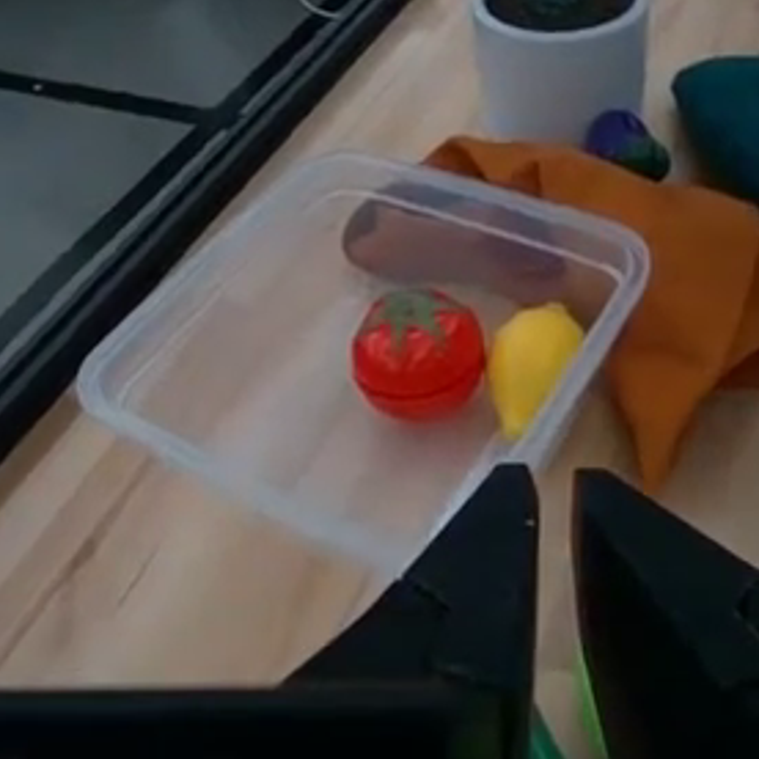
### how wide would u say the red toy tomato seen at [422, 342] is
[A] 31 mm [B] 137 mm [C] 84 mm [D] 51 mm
D

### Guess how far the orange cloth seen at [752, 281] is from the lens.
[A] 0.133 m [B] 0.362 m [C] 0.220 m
B

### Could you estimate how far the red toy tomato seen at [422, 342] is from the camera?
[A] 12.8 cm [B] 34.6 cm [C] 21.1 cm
B

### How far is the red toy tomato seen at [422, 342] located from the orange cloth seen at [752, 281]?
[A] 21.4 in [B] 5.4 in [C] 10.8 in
B

